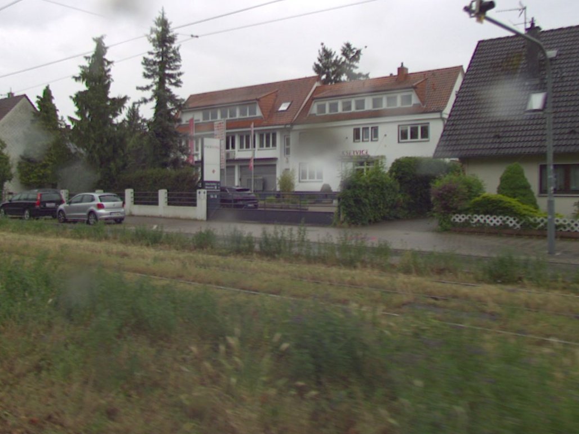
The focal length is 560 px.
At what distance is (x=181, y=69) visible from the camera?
32.5 m

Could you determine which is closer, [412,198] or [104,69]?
[412,198]

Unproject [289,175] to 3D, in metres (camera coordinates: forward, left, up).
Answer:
(55.28, 0.10, 3.97)

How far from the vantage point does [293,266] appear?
11.0m

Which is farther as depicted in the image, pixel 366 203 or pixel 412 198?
pixel 412 198

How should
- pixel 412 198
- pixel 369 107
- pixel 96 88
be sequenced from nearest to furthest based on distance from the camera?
pixel 412 198 < pixel 96 88 < pixel 369 107

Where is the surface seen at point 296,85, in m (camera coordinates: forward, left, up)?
(58.37, -0.70, 13.30)

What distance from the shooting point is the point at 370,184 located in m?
23.7

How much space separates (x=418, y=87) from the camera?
4845 centimetres

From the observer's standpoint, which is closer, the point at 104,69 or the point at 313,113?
the point at 104,69

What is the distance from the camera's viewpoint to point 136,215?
1166 inches

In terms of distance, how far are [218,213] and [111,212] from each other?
504cm

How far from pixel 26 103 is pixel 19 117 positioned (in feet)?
5.58

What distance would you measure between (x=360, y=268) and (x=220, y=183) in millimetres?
18962

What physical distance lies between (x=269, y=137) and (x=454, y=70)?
1880cm

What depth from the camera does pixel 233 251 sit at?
13.1 m

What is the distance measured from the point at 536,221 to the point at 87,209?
1782 cm

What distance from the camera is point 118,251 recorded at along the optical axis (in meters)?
13.5

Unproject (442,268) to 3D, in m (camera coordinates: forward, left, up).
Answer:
(10.69, -2.73, -0.89)

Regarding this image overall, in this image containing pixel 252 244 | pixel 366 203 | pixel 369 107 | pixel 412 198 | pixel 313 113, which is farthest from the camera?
pixel 313 113

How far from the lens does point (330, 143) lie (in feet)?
170

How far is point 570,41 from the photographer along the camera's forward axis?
26641 millimetres

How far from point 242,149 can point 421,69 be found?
1952 cm
